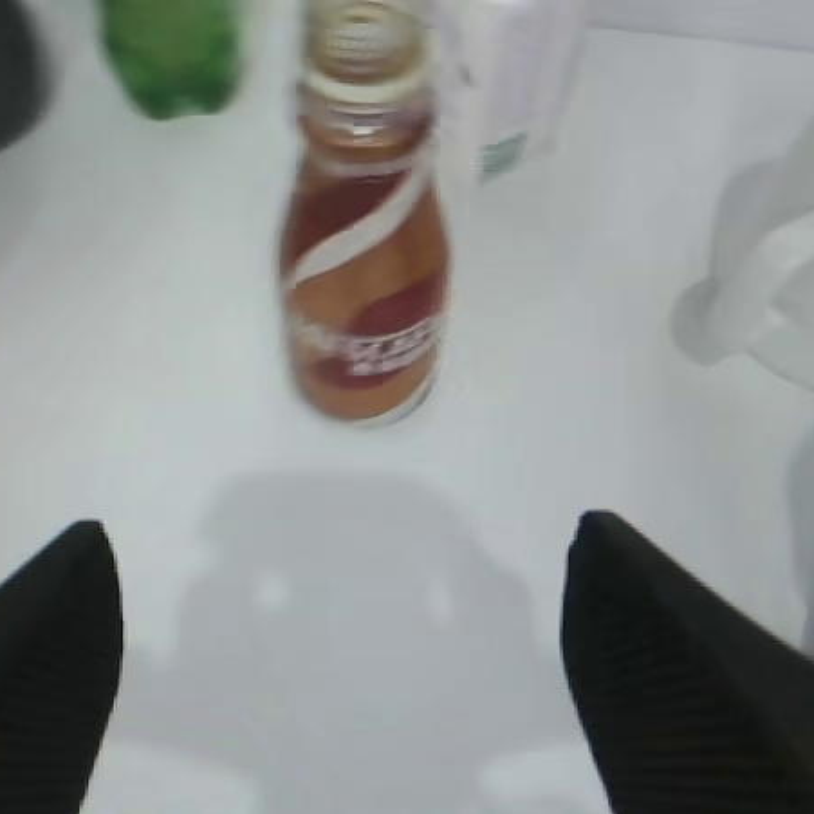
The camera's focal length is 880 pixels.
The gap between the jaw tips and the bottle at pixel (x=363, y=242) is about 128 mm.
